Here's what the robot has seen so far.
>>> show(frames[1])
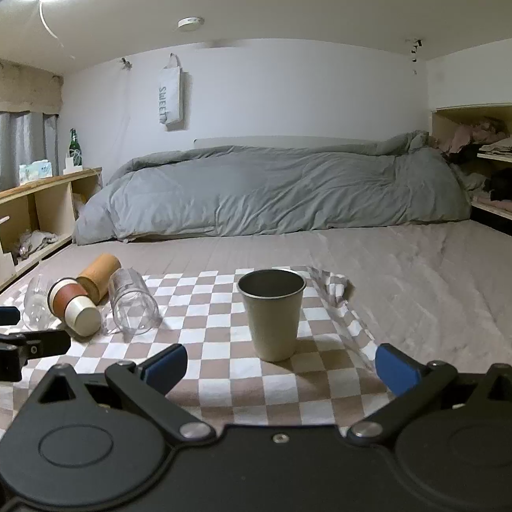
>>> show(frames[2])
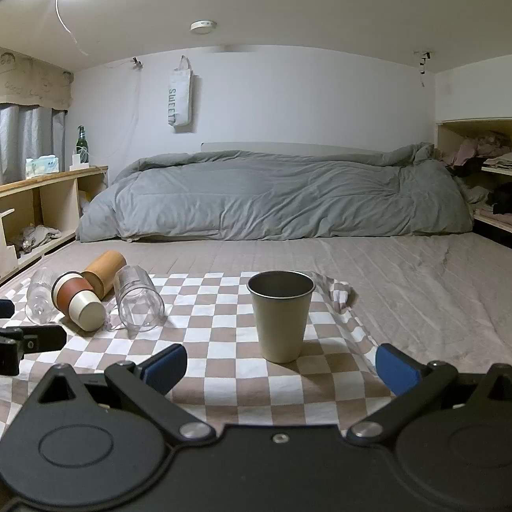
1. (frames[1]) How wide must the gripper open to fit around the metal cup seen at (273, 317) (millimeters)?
66 millimeters
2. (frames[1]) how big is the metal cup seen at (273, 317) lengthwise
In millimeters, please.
117 millimeters
